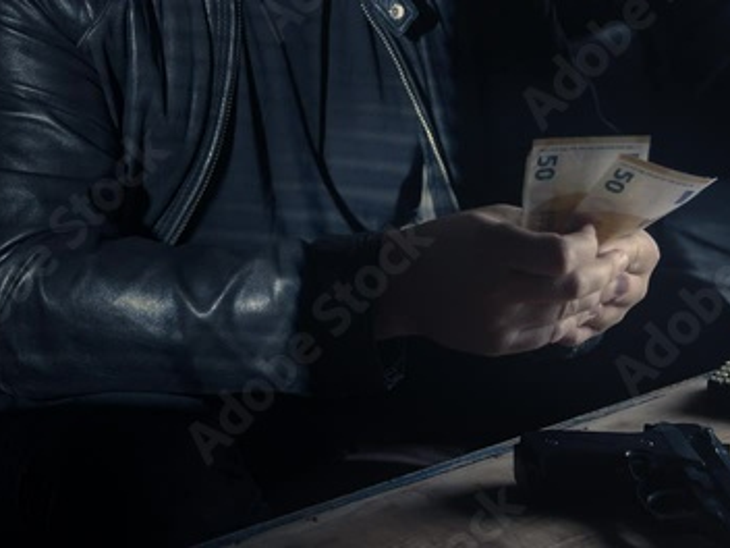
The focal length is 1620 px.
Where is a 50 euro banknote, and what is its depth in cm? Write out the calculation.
Position in the image: (635, 196)
Endpoints: (573, 216), (712, 177)
Apparent span = sqrt((712 - 573)^2 + (216 - 177)^2) = 144 px
Real span: about 9.5 cm
Distance from the camera = focal length * real span / apparent span = 1620 * 9.5 / 144 = 106.9 cm
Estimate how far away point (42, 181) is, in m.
1.177
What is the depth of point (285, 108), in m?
1.331
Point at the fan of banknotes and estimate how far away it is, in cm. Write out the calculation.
Position in the image: (602, 185)
Endpoints: (525, 185), (708, 185)
Apparent span = 708 - 525 = 183 px
Real span: about 12.0 cm
Distance from the camera = focal length * real span / apparent span = 1620 * 12.0 / 183 = 106.2 cm
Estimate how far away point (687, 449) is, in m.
1.067
